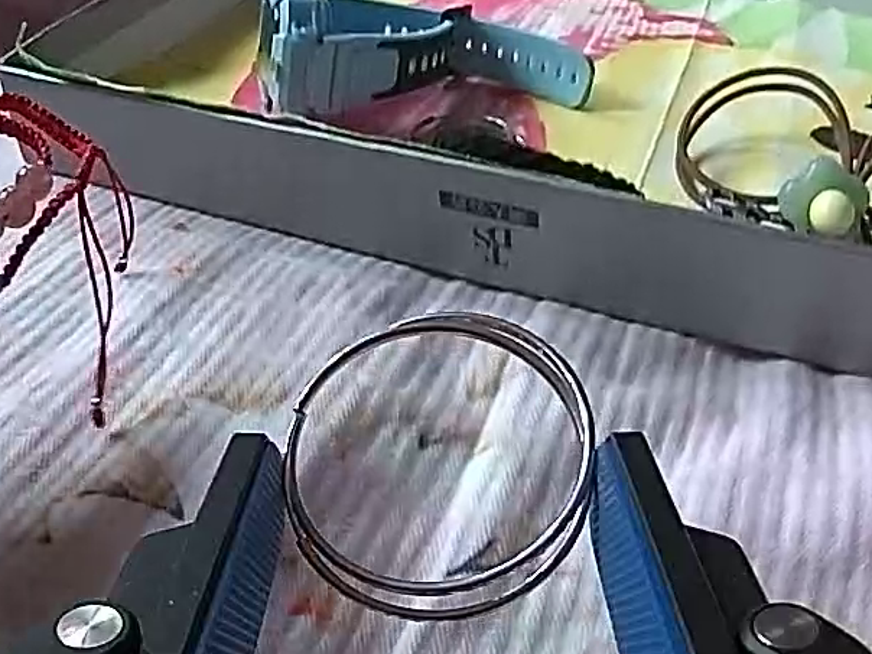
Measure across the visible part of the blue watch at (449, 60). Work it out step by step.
Physical span: about 10.7 cm
Edges: (260, 37), (593, 79)
Apparent span = sqrt((593 - 260)^2 + (79 - 37)^2) = 336 px
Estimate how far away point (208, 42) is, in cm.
33.6
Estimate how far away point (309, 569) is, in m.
0.15
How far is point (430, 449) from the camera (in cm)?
17.4
